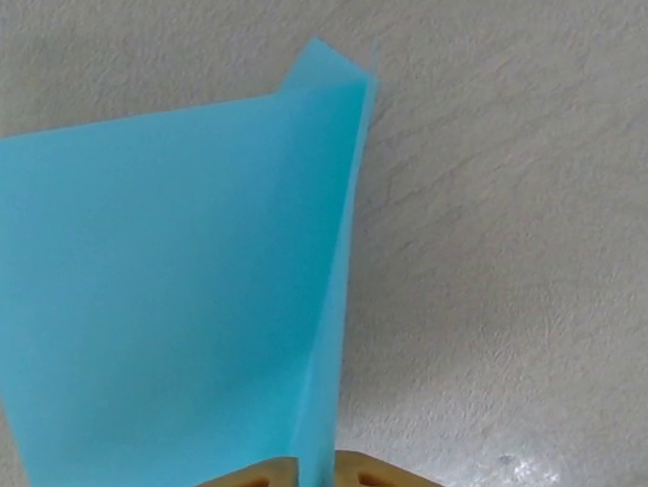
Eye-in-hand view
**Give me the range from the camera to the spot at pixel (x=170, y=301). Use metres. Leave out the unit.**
0.119

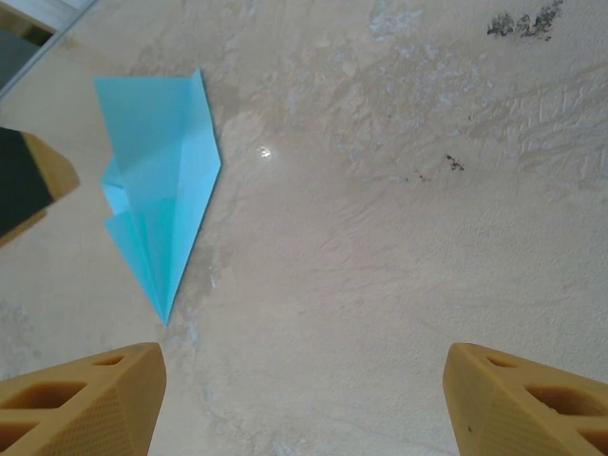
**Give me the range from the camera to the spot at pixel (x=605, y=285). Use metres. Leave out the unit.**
0.152

